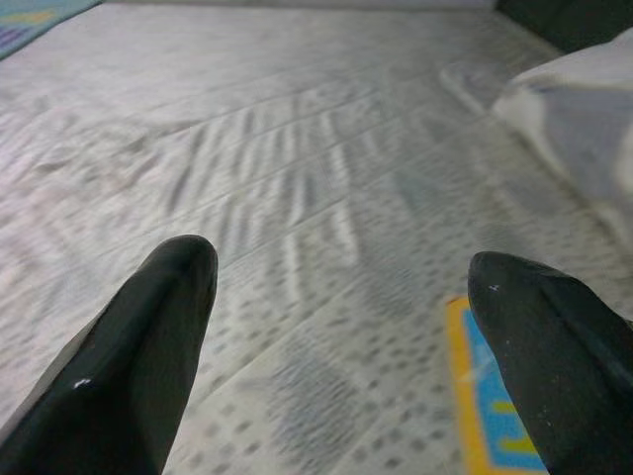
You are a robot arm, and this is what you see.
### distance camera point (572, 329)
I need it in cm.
approximately 6.5 cm

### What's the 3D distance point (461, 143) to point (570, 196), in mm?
approximately 165 mm

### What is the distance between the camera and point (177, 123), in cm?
approximately 62.2 cm

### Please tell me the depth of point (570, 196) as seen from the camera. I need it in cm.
approximately 52.1 cm

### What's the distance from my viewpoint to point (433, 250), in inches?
approximately 16.7 in

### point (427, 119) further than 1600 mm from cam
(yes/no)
no

